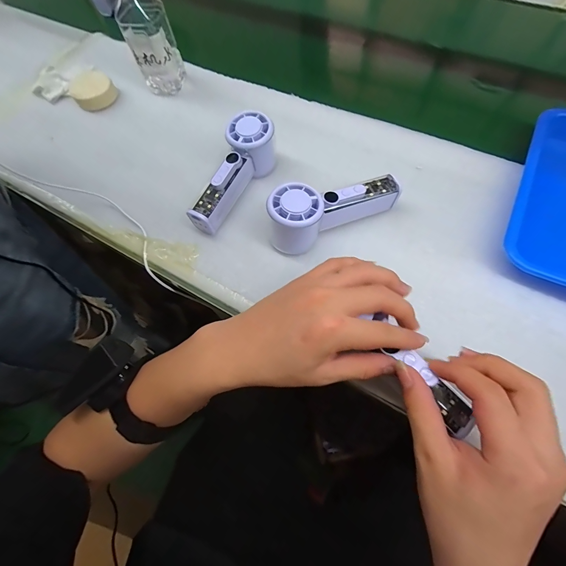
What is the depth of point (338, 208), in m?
0.298
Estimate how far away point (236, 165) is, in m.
0.331
